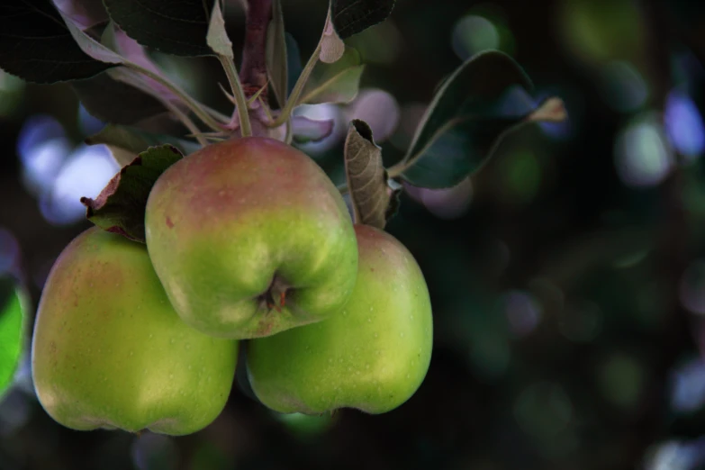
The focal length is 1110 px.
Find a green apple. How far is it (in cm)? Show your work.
Location: (251, 239)
Endpoints: (150, 193), (352, 288)
Size in the image = sqrt((352 - 150)^2 + (288 - 193)^2) = 223 px
Physical size: about 6.9 cm
Depth = focal length * physical size / size in the image = 1110 * 6.9 / 223 = 34.3 cm
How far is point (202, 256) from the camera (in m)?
0.334
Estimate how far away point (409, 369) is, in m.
0.396
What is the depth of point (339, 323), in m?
0.387
